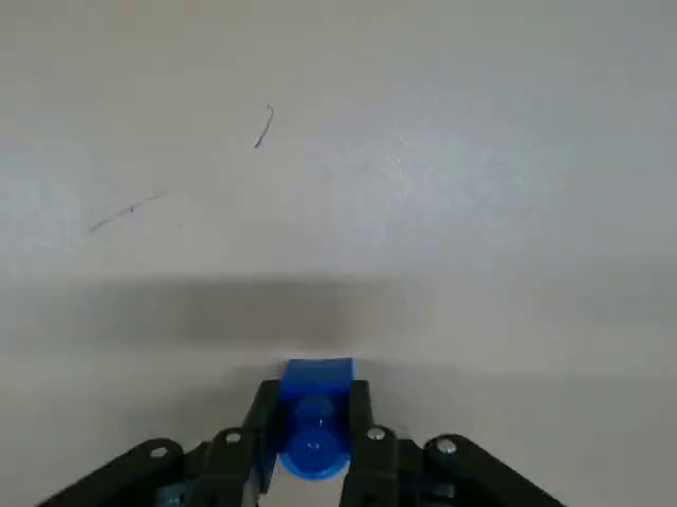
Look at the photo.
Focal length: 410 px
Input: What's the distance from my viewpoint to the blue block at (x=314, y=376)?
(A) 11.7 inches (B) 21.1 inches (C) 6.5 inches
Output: C
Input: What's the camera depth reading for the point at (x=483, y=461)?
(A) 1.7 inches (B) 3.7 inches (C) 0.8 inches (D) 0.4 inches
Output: B
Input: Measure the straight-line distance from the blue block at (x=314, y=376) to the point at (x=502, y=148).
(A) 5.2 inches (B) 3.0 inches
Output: A
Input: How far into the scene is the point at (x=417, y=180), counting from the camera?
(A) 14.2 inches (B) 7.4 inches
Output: B
